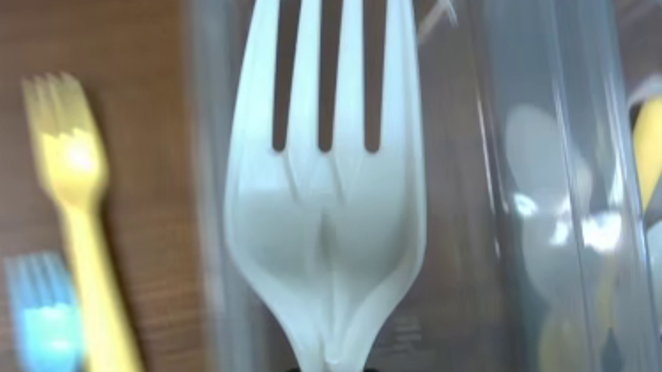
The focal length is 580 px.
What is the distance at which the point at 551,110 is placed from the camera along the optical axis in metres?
0.29

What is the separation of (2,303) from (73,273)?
32mm

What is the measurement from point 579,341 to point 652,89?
139 mm

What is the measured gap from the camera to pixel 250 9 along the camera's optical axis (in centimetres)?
27.9

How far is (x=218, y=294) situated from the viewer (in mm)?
261

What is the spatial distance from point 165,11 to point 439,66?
136 millimetres

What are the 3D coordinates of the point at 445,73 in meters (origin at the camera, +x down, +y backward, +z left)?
(-0.056, -0.288, -0.057)

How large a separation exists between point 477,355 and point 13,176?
0.23 metres

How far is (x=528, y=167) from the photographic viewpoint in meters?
0.28

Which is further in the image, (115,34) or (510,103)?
(510,103)

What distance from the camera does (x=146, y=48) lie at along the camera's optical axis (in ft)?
0.88

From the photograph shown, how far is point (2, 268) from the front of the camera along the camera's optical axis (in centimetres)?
24.8

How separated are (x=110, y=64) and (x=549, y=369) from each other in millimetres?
254

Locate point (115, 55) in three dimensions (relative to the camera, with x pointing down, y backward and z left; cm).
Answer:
(-6.0, -26.7, 9.9)

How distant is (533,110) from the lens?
29.1cm

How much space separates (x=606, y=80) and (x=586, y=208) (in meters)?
0.07

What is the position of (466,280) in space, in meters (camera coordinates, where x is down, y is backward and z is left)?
(0.046, -0.277, -0.066)

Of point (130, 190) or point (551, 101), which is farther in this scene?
point (551, 101)

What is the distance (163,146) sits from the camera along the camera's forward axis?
0.27 meters

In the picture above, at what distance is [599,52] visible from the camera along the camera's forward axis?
296mm
